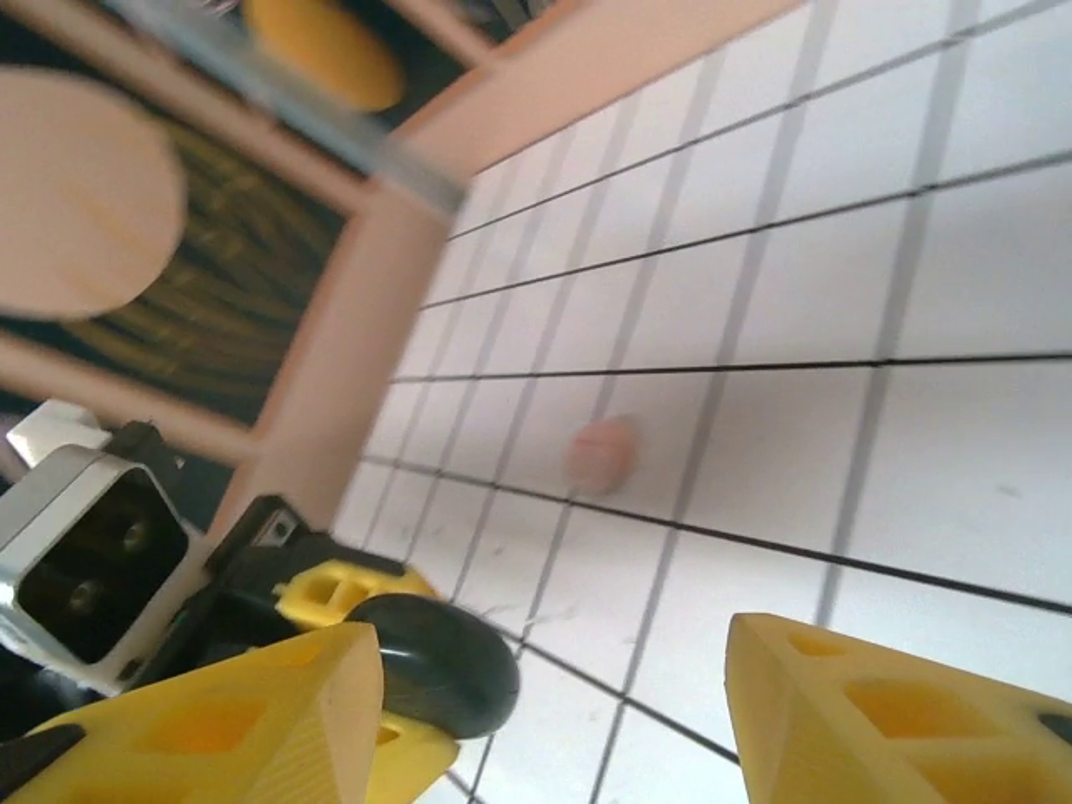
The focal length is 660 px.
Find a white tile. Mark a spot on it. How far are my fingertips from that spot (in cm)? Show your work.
Where the fingertips would meet: at (550, 653), depth ≈ 9.3 cm
White tile: at (783, 434), depth ≈ 35.3 cm
Ahead = object depth − fingertip depth = 35.3 − 9.3 = 26.0 cm
Right of the fingertips ≈ 13.0 cm
Down from the fingertips ≈ -2.1 cm
Distance = √(ahead² + right² + down²) = √(26.0² + 13.0² + (-2.1)²) = 29.1 cm
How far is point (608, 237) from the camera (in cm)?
56.6
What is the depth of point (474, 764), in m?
0.43
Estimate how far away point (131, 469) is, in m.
0.17
